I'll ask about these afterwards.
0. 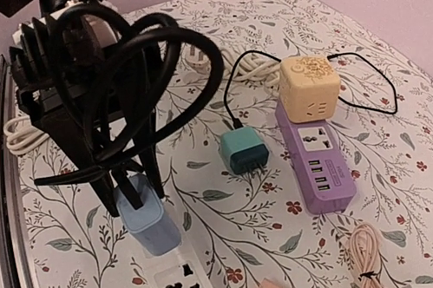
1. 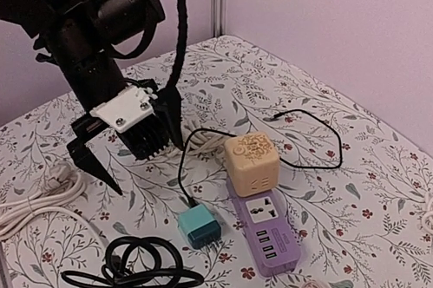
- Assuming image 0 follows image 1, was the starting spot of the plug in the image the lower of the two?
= yes
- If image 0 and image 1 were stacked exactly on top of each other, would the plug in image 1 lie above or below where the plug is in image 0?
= below
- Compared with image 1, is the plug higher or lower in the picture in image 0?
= higher
